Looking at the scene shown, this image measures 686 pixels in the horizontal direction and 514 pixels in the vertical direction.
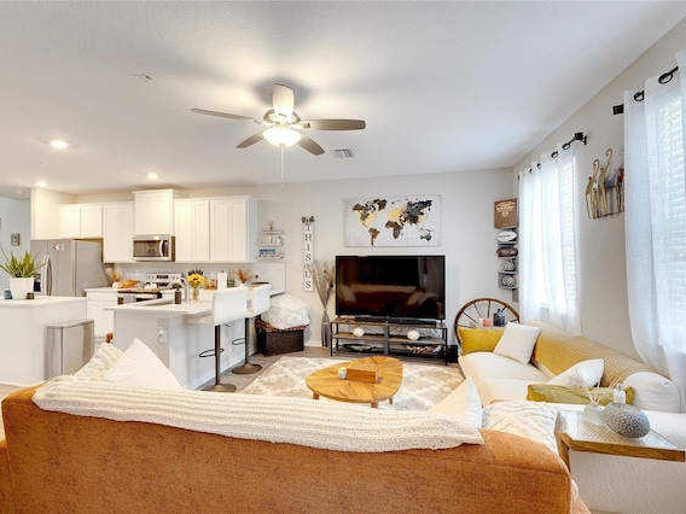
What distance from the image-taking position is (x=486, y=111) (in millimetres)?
2798

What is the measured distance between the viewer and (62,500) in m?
1.04

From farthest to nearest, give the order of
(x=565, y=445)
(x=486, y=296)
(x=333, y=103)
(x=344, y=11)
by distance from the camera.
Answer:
(x=486, y=296) → (x=333, y=103) → (x=344, y=11) → (x=565, y=445)

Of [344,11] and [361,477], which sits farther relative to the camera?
[344,11]

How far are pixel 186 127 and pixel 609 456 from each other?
11.8 feet

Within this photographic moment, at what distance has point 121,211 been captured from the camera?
17.8 ft

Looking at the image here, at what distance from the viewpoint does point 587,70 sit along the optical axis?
2.23 meters

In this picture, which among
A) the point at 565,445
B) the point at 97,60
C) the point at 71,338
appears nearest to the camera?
the point at 565,445

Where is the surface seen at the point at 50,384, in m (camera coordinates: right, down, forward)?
(-1.05, 0.46, 1.14)

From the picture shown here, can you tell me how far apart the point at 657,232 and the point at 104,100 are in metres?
3.73

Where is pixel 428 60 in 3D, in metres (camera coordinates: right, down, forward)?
(0.52, -1.21, 2.05)

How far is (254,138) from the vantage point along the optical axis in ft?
8.50

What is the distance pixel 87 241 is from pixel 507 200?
6.51 metres

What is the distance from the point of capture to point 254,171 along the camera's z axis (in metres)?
4.57

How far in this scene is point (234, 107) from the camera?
2.58 m

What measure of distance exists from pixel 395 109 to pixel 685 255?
2.02 metres

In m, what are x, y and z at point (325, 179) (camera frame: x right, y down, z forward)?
(-0.28, -1.19, 5.04)

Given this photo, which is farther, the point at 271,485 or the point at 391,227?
the point at 391,227

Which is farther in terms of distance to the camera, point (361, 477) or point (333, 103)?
point (333, 103)

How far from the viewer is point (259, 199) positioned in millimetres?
5341

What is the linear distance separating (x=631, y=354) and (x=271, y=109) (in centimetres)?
307

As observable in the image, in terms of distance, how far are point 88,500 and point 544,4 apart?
2.73 metres

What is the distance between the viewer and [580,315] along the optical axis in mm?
2733
